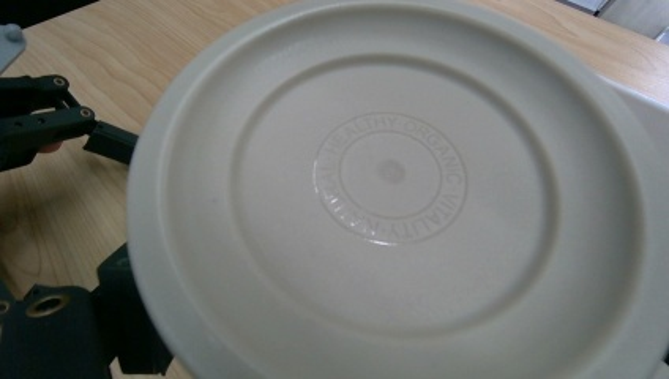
[request] What's the distance from my viewpoint to the surface at (87, 261), in centimeters?
[reply] 20.2
[request] camera to the surface at (62, 255) distance pls
Use centimeters.
[reply] 20.3
[request] Straight-line distance, the surface at (62, 255) to the surface at (174, 38), in centimeters?
[reply] 21.9
[request] How far is the surface at (652, 41) from me, looking through this camera, in centimeters?
[reply] 32.7
[request] Work out how far the surface at (79, 193) is from the camera's viewpoint. Use centimeters.
[reply] 22.7
